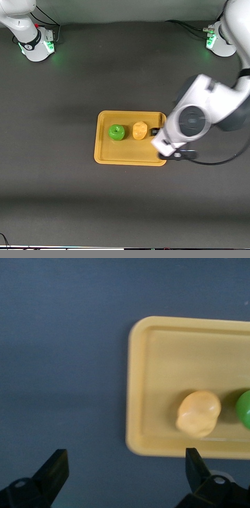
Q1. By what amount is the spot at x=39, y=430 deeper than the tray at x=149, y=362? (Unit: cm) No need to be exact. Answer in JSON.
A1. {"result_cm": 7}

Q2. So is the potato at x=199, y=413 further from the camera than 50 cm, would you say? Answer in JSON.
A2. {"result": false}

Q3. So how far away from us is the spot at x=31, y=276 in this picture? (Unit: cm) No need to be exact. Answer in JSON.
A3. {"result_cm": 33}

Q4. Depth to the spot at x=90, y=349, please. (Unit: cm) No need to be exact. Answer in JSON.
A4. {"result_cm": 36}

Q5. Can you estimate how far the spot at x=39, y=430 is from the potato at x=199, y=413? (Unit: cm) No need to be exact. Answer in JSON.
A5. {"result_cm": 32}

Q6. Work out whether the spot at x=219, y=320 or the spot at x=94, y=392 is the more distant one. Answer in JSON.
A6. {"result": "spot at x=94, y=392"}

